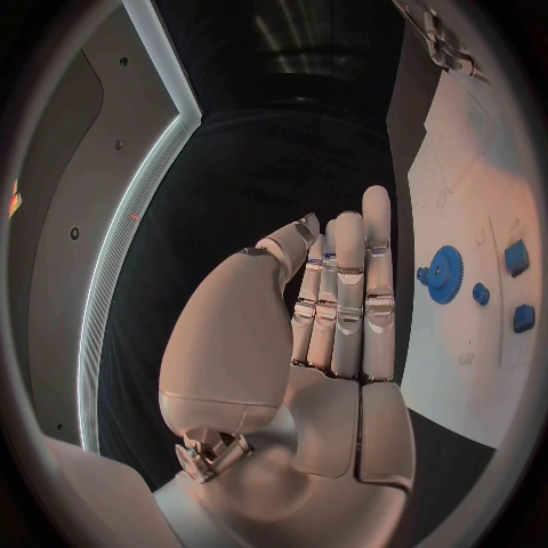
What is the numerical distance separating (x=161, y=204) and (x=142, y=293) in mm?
586

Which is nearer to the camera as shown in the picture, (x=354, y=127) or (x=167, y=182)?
(x=354, y=127)

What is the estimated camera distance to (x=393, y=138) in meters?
0.342

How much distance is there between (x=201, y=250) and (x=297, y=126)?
2.841 ft

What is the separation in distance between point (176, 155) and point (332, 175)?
148.0 cm

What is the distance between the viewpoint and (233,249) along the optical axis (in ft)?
2.307

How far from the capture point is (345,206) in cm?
62.6

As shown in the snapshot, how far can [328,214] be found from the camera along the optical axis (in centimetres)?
63.7

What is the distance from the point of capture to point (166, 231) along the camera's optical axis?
2.904 ft

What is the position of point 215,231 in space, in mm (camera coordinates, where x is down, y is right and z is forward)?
(-179, -318, 765)

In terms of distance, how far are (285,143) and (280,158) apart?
11.5cm

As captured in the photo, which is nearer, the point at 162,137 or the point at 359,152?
the point at 359,152

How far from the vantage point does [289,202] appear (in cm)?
69.9

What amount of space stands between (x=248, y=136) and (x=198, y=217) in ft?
1.924

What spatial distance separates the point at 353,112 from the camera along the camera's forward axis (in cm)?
74.8

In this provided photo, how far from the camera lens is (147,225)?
3.231ft

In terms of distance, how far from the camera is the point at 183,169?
1.046 meters

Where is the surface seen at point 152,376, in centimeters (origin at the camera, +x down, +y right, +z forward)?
(47.7, -71.5, 64.7)

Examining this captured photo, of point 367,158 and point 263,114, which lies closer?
point 367,158

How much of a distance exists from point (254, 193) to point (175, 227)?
55.9cm

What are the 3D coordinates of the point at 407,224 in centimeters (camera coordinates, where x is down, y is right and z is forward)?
(-8.7, 28.9, 26.0)
